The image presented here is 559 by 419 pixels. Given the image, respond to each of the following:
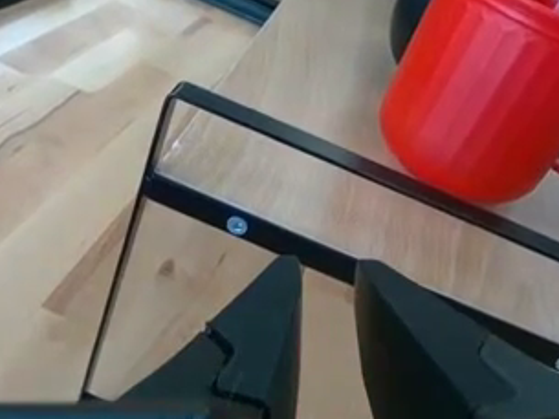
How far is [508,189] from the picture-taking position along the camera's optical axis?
261 millimetres

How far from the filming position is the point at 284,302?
8.6cm

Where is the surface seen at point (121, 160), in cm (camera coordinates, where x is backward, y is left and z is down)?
(-42.0, 11.2, -3.5)

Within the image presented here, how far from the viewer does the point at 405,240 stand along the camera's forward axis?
21.1 centimetres

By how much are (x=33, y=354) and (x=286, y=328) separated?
252 mm

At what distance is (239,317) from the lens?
0.080 m

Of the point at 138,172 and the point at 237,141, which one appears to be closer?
the point at 237,141

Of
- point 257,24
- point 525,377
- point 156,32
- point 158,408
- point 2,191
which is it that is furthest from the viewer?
point 257,24

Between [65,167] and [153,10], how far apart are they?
0.328 meters

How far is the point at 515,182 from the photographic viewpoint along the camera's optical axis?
258 mm

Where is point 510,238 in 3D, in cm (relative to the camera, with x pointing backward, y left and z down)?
(-22.3, -8.6, 1.1)

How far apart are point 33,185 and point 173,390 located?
0.345m

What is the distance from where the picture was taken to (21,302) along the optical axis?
310mm

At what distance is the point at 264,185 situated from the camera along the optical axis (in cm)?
20.5

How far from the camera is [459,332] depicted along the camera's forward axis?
0.076m

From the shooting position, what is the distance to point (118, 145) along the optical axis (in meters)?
0.429

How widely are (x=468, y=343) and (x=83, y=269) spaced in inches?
11.74

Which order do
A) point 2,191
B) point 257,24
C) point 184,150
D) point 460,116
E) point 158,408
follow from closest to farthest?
point 158,408 < point 184,150 < point 460,116 < point 2,191 < point 257,24

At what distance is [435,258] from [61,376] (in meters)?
0.188

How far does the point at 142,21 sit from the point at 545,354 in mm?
543

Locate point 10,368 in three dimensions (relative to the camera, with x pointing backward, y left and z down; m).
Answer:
(-0.282, 0.128, 0.075)

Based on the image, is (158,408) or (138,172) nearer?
(158,408)
